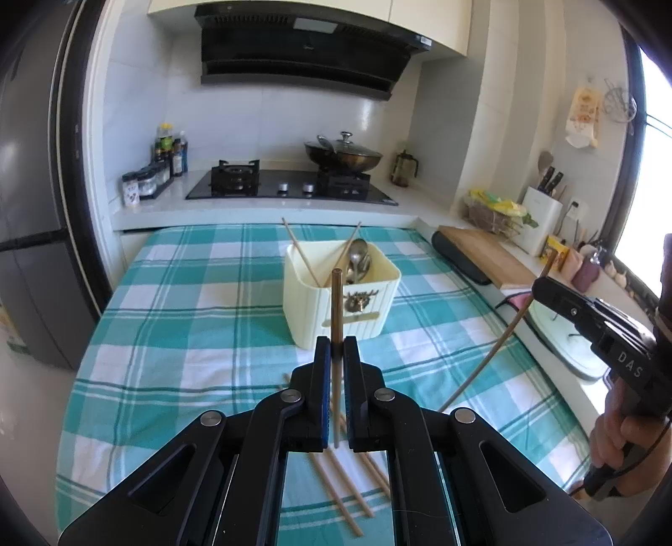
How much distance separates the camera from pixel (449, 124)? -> About 90.6 centimeters
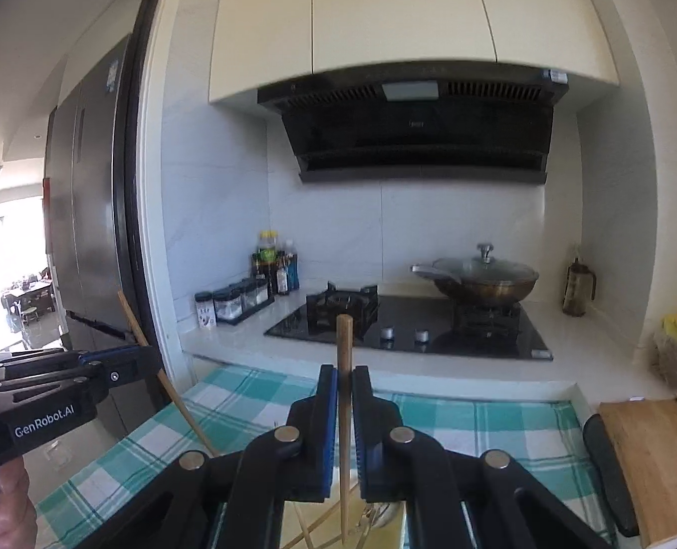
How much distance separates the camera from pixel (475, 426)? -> About 48.4 centimeters
